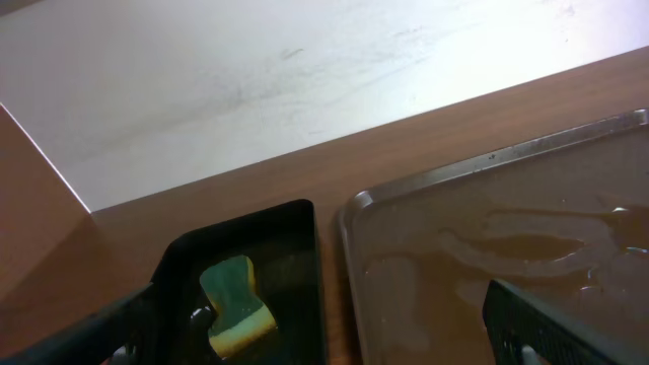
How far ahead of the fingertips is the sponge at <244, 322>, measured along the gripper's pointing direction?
I'd say 12.9 centimeters.
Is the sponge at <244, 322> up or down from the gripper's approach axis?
Move the gripper down.
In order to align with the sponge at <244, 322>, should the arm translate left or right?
From what I can see, left.
